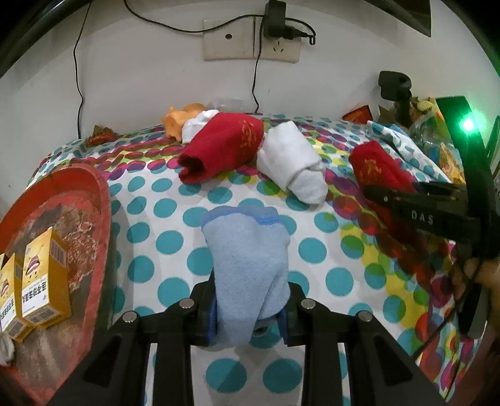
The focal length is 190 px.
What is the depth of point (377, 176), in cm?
16.7
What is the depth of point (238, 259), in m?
0.09
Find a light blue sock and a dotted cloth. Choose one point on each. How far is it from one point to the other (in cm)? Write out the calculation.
Light blue sock: pixel (247, 240), depth: about 9.3 cm
Dotted cloth: pixel (346, 262), depth: about 13.8 cm
Offset in the image plane: about 8.5 cm
Depth offset = 13.8 - 9.3 = 4.5 cm
Total distance = sqrt(offset in the image plane^2 + depth offset^2) = sqrt(8.5^2 + 4.5^2) = 9.6 cm
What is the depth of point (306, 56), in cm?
25.2
